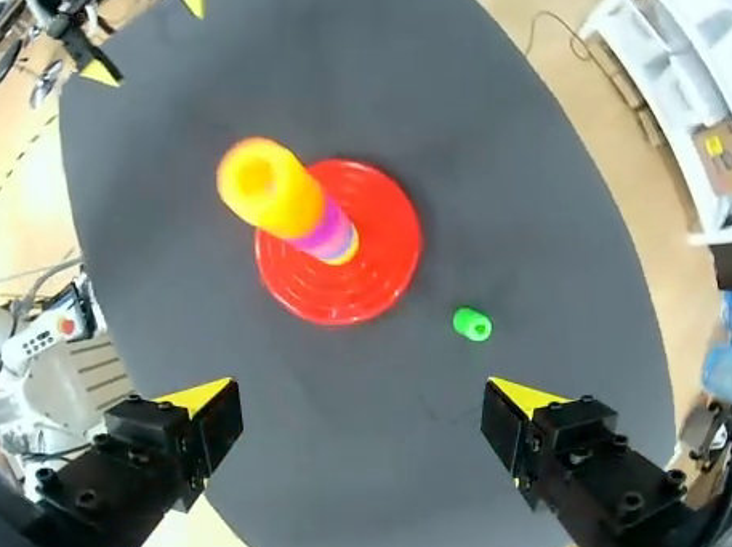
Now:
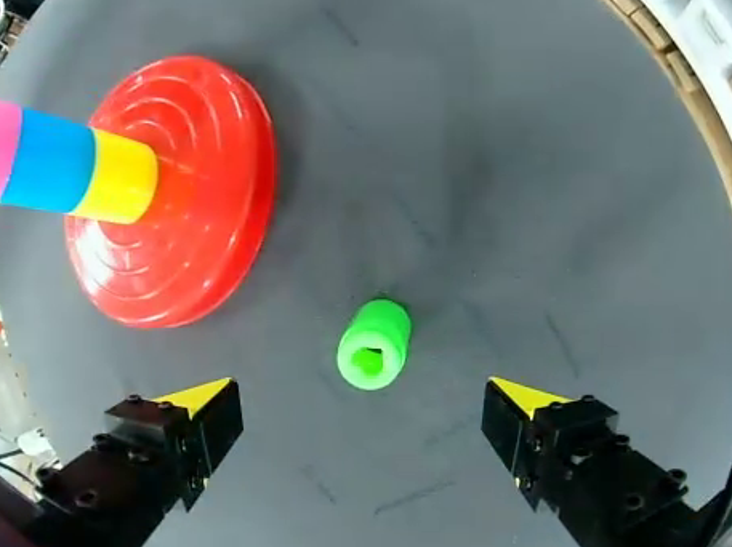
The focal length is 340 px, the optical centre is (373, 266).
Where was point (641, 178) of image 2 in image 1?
[588, 255]
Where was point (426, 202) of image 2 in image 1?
[492, 266]
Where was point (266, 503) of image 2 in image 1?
[393, 430]
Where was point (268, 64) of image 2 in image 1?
[415, 180]
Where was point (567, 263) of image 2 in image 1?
[550, 295]
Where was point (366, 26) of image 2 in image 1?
[467, 167]
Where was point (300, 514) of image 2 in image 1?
[413, 434]
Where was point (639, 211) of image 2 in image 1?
[586, 271]
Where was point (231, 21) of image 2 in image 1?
[385, 138]
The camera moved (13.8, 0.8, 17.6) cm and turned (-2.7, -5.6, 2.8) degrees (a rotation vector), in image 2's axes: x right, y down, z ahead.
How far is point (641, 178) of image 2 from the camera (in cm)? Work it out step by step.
Same point in image 1: (588, 255)
Lens distortion: too large to triangulate
Depth by eye ≈ 14.5 cm
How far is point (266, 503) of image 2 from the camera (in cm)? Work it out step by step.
Same point in image 1: (393, 430)
Lens distortion: too large to triangulate
Depth by eye ≈ 17.8 cm
